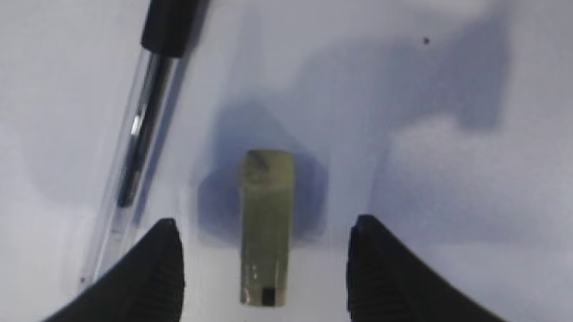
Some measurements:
Input: How should the jaws travel relative to themselves to get to the eraser at pixel (265, 225)? Measure in centimetres.
Output: Measured from the fingertips in the gripper frame, the eraser at pixel (265, 225) lies 0.1 centimetres to the right, 0.9 centimetres up and 1.0 centimetres back.
Input: The pen at pixel (155, 92), left or right of the fingertips, and how much? Measure in centimetres.
Output: The arm's lateral step to align the jaws with the pen at pixel (155, 92) is 2.6 centimetres to the left.
Input: Give the depth of the pen at pixel (155, 92) relative to the camera. Measure in centimetres.
Output: The z-distance from the camera to the pen at pixel (155, 92) is 11.7 centimetres.
Input: up or down in the picture so the gripper points at the pen at pixel (155, 92)
Output: The gripper, to aim squarely at the pen at pixel (155, 92), must move in the image up.
